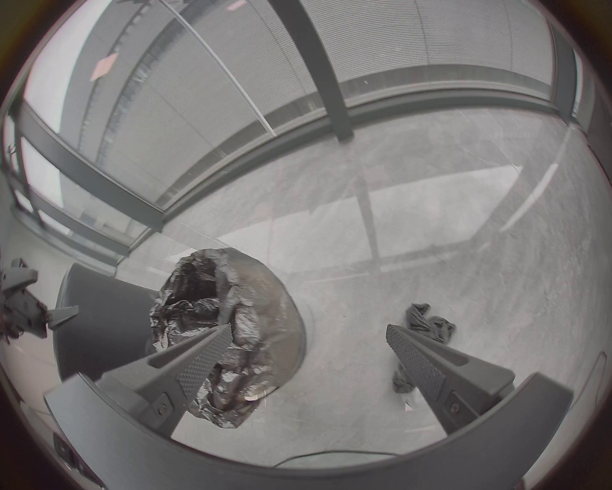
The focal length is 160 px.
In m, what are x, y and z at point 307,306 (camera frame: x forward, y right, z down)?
(0.379, 0.005, 0.144)

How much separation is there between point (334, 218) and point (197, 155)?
32.47 inches

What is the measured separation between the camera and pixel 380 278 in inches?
12.89

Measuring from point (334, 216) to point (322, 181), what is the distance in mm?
147

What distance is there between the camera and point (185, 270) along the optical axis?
0.732ft

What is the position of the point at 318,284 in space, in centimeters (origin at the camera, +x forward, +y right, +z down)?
(38.4, 3.2, 9.1)

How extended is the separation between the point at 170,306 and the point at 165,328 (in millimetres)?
39

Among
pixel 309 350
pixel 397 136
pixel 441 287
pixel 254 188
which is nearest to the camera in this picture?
pixel 441 287

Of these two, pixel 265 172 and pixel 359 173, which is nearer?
pixel 359 173

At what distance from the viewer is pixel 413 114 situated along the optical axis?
44.3 centimetres

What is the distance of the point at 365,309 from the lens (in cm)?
32.1

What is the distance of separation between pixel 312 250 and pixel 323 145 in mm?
434

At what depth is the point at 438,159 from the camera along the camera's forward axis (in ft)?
1.129

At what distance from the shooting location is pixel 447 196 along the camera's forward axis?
306 millimetres

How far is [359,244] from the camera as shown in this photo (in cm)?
36.8

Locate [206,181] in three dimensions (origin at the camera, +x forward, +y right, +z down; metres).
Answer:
(0.855, -0.590, -0.384)

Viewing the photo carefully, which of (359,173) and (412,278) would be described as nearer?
(412,278)

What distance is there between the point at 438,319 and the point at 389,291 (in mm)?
111

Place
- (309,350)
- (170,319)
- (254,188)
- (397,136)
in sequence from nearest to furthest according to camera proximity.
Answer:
1. (170,319)
2. (309,350)
3. (397,136)
4. (254,188)

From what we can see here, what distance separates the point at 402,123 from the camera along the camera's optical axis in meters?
0.447

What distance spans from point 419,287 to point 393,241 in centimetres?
11.3

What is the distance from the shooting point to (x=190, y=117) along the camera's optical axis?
0.515 metres
